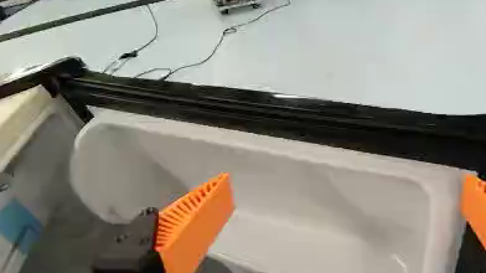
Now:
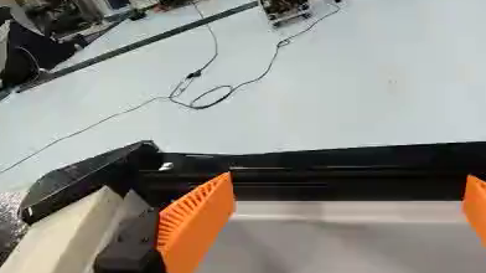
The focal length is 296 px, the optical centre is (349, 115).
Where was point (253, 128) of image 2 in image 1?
hidden
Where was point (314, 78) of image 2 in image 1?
[257, 66]
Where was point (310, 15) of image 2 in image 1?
[260, 6]
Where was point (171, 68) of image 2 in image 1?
[104, 48]
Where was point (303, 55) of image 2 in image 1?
[248, 43]
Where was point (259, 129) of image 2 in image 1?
hidden
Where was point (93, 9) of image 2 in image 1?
out of view
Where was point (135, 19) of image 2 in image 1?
out of view
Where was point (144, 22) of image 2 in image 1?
out of view
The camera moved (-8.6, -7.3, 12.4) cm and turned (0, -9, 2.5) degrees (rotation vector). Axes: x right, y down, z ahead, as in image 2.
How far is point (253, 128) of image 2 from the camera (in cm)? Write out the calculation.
In image 1: hidden, so can't triangulate
Depth ≈ 179.2 cm
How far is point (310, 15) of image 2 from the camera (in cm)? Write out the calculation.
In image 1: (260, 6)
Lens distortion: small
With the camera's turn undone = (260, 6) rotated by (0, 9, -2.5) degrees = (304, 13)
Parallax in x = 304 - 310 = -6 px, too small to triangulate
Depth ≈ 326.2 cm
